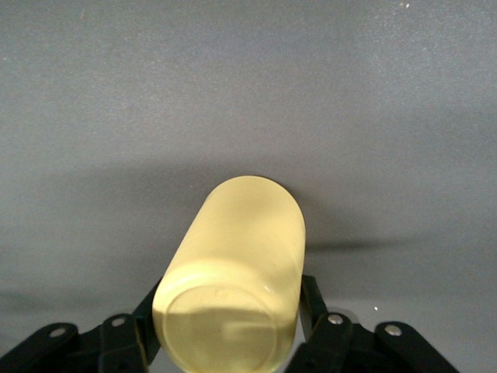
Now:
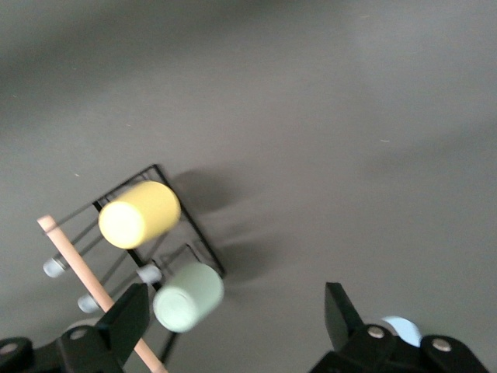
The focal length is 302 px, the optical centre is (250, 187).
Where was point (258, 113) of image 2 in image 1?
[115, 170]
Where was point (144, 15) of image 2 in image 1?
out of view
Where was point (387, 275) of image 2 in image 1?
out of view
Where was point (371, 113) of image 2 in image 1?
[363, 241]
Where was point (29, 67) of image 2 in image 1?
out of view
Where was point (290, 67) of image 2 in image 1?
[199, 88]
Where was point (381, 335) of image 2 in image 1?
on the gripper
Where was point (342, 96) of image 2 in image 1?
[305, 188]
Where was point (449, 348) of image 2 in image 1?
on the gripper
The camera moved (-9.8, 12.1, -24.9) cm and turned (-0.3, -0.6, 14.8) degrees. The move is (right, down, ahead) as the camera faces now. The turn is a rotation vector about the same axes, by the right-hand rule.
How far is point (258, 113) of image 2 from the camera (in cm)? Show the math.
In image 1: (115, 170)
Lens distortion: small
Corrected for the turn = (115, 170) rotated by (0.3, 0.6, -14.8) degrees = (119, 203)
Disparity in x = 119 − 258 = -139 px
Pixels from centre = 119 − 250 = -131 px
Depth = (focal length × move right − pixels from centre × move ahead) ÷ disparity = (302 × (-9.8) − (-131) × (-24.9)) ÷ (-139) = (-2959.6 − 3261.9) ÷ (-139) = -6221.5 ÷ (-139) = 44.8 cm
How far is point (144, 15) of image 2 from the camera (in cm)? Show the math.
In image 1: out of view, so can't triangulate
Depth ≈ 41.9 cm
